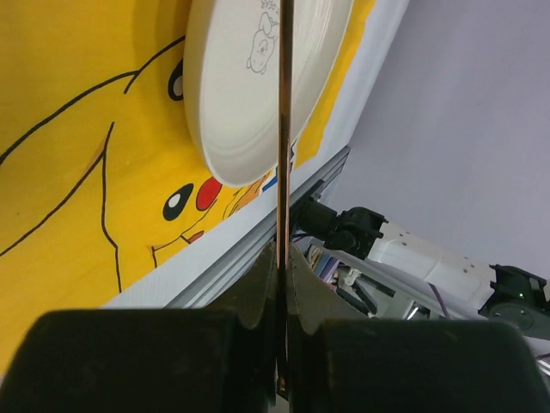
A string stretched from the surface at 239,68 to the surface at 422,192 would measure 73.7 centimetres.
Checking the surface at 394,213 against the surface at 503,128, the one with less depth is the surface at 503,128.
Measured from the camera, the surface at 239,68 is 21.3 centimetres away.
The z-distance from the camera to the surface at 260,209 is 42.7 centimetres.
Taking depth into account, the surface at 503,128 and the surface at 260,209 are 59.8 centimetres apart.
